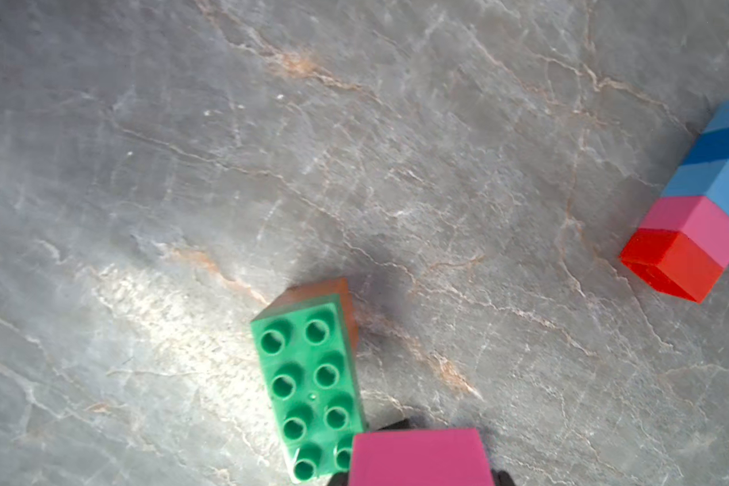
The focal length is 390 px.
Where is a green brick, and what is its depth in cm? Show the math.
Position in the image: (302, 341)
Opposite edges: (270, 399), (356, 377)
Size in the image = √((356 − 270)² + (399 − 377)²) = 89 px
Real size ≈ 3.1 cm
Depth = focal length × real size / size in the image = 390 × 3.1 / 89 = 13.6 cm
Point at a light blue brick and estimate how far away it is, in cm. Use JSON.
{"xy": [716, 179], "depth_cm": 18.2}
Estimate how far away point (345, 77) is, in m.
0.18
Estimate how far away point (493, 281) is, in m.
0.21
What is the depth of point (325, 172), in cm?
18.9
